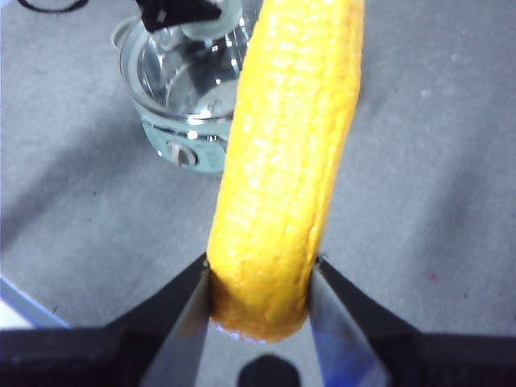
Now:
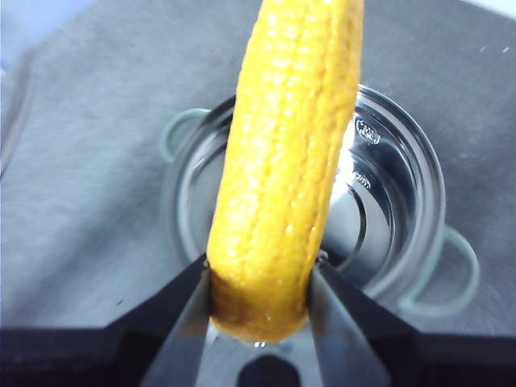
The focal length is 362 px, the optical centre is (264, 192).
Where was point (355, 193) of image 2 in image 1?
hidden
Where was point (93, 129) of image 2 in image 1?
[43, 81]
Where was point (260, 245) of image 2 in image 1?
moved
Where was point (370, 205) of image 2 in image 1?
hidden
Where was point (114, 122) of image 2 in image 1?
[62, 73]
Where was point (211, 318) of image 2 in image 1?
on the gripper
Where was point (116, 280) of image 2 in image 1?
[86, 181]
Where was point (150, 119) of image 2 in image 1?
[94, 65]
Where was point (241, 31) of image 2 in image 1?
out of view
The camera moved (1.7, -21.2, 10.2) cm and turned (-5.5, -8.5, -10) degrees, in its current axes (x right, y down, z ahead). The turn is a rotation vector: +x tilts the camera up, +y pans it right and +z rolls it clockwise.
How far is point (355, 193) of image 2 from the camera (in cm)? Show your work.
In image 1: hidden, so can't triangulate
Depth by eye ≈ 40.1 cm
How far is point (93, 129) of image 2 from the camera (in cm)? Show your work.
In image 1: (43, 81)
Lens distortion: small
With the camera's turn undone = (43, 81) rotated by (5.5, 8.5, 10) degrees = (128, 20)
Shift in y = 20 - 129 = -109 px
Pixels from centre = 20 - 192 = -172 px
Depth = (focal length · move down - pixels from centre · move ahead) / shift = (362 · (-21.2) - (-172) · 10.2) / (-109) = (-7674.4 - (-1754.4)) / (-109) = -5920 / (-109) = 54.3 cm
